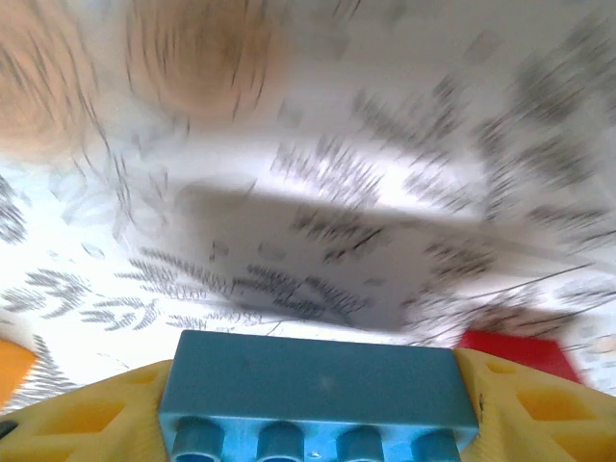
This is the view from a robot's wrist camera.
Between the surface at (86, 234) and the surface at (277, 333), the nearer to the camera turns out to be the surface at (86, 234).
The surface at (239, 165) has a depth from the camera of 0.084 m.
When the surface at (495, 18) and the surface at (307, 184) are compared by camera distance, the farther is the surface at (307, 184).
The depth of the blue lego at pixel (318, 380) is 0.079 m.
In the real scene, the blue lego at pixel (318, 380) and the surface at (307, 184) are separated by 0.043 m, point to point.
